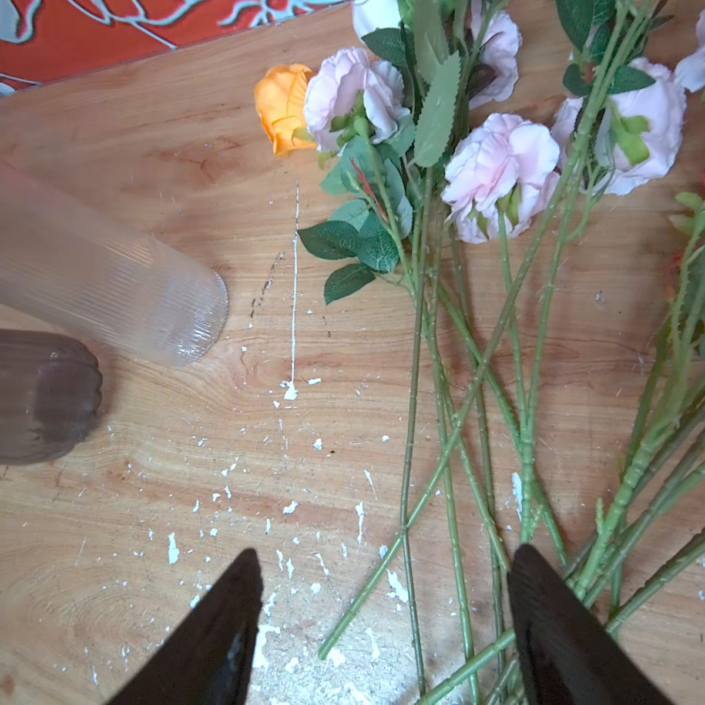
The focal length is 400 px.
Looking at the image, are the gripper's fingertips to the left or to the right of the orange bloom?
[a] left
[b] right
[b] right
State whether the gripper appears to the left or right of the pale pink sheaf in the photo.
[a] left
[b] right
[b] right
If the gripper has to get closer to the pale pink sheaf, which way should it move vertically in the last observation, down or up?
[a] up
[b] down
[a] up
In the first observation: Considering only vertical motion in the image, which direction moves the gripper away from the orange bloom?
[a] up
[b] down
[b] down
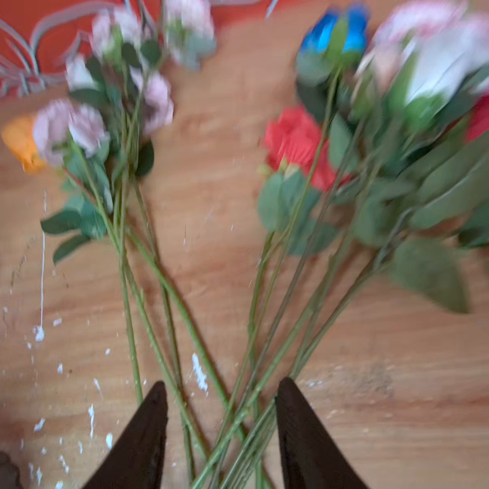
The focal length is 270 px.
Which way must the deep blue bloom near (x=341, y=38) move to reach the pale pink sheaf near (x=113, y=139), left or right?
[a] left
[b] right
[a] left
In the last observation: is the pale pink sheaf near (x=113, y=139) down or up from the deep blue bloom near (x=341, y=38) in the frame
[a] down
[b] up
[a] down
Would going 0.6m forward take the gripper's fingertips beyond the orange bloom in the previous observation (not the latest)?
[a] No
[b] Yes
[b] Yes
